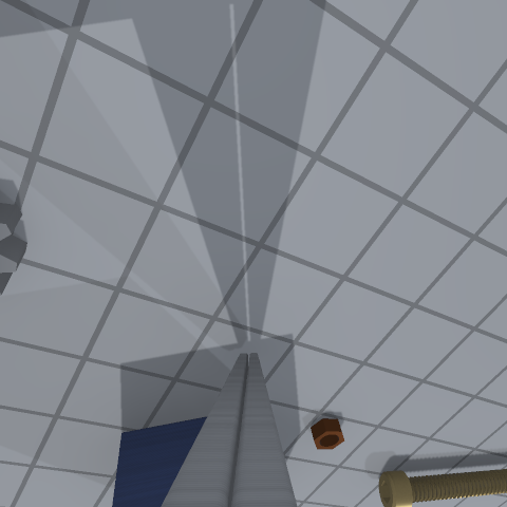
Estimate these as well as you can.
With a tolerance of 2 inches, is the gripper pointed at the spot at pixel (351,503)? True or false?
false
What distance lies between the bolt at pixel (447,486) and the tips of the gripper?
5.5 inches
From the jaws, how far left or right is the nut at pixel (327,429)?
right: 1.3 inches
